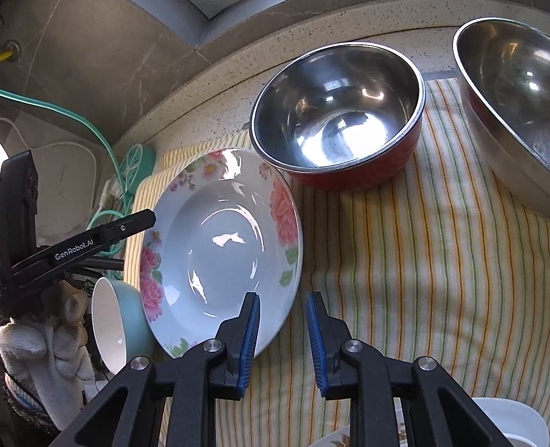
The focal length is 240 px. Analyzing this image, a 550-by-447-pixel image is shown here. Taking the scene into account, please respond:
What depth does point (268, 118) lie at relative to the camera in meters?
0.155

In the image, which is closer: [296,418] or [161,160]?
[296,418]

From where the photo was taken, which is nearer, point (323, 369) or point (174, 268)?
point (323, 369)

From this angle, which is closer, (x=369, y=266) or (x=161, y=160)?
(x=369, y=266)

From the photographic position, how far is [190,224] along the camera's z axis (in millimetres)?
224

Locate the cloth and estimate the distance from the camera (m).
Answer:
(419, 278), 0.119 m

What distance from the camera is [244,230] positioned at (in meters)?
0.195

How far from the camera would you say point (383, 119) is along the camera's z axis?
14.4 cm

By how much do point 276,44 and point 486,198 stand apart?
0.292 metres

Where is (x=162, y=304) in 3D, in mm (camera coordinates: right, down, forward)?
(-106, 74, 202)

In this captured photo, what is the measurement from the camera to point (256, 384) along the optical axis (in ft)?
0.526

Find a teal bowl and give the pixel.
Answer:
[118,323]

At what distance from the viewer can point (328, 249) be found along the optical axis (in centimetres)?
15.7

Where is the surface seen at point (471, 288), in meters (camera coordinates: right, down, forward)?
(0.110, 0.035, 0.101)

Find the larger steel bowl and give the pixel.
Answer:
[530, 112]

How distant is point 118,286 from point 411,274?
247mm

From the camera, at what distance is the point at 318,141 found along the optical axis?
166mm

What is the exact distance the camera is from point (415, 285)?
119 millimetres

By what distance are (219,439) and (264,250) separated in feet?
0.637
